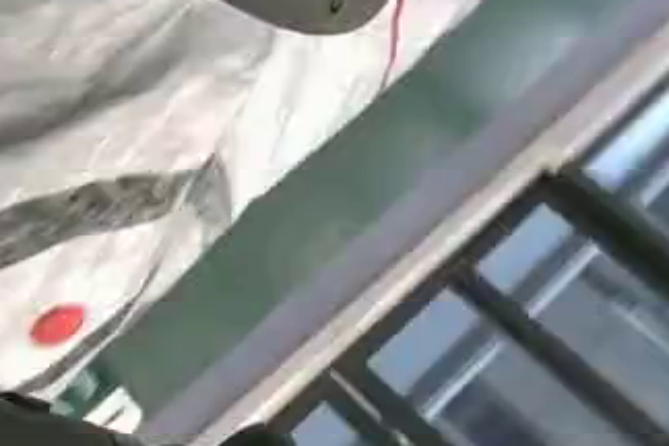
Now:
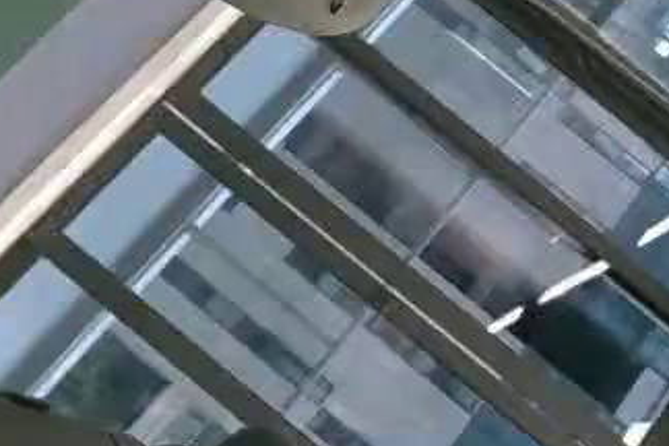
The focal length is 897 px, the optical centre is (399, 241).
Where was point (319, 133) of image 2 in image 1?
[476, 403]
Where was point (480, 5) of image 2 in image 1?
[642, 279]
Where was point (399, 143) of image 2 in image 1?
[559, 417]
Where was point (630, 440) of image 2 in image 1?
out of view
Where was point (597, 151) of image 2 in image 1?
out of view
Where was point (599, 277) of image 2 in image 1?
out of view
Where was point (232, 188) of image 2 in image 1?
out of view
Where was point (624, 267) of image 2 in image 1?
out of view
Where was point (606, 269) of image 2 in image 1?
out of view
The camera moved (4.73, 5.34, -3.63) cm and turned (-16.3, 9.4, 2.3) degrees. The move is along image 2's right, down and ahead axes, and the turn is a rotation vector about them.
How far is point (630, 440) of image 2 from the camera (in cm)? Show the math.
Match in image 1: out of view, so can't triangulate
Estimated depth ≈ 339.0 cm
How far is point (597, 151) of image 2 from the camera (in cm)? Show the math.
Match in image 1: out of view, so can't triangulate
Estimated depth ≈ 366.7 cm
